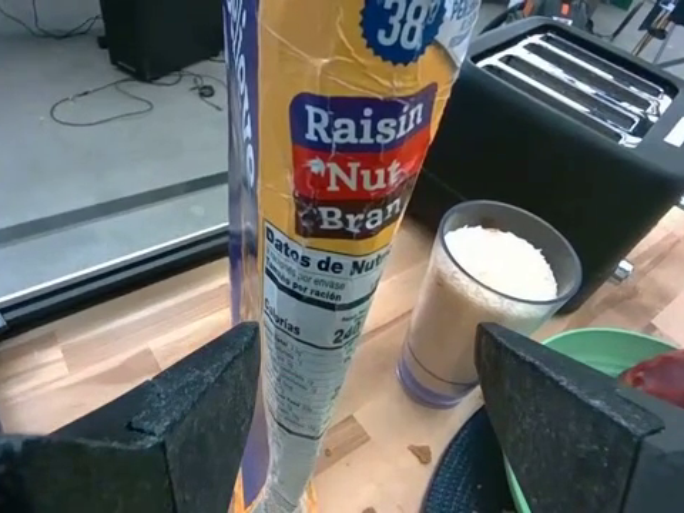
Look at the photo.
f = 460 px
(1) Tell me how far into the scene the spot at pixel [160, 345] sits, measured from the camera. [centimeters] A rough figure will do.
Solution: Somewhere near 35 centimeters.
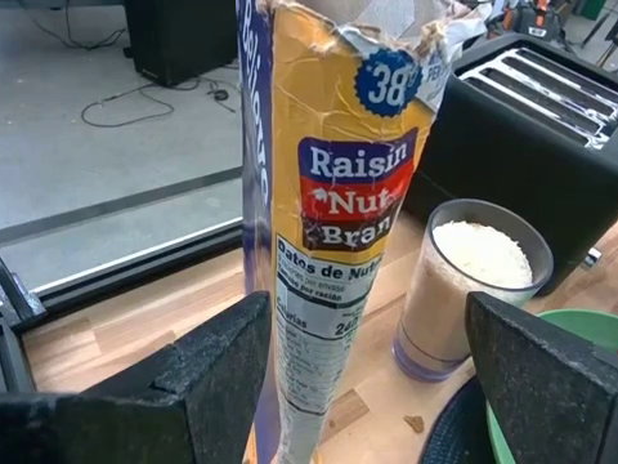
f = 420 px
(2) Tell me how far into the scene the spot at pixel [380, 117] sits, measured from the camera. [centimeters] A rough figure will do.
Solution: Somewhere near 8 centimeters.
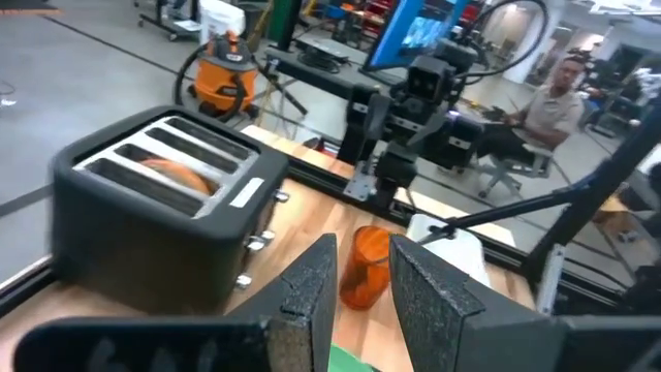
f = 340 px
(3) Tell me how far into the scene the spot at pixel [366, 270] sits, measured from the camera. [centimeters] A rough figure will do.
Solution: Somewhere near 49 centimeters.
